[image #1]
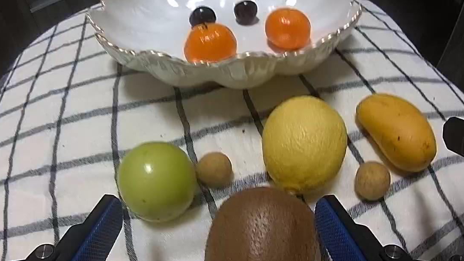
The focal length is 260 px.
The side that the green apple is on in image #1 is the left.
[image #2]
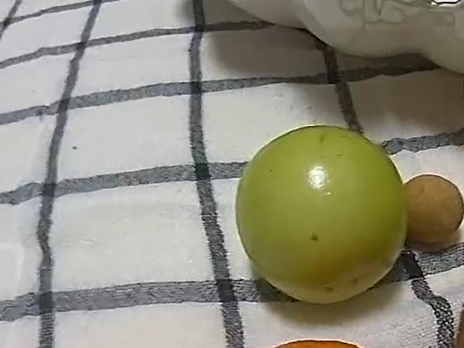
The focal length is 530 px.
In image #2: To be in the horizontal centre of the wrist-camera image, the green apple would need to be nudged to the left.
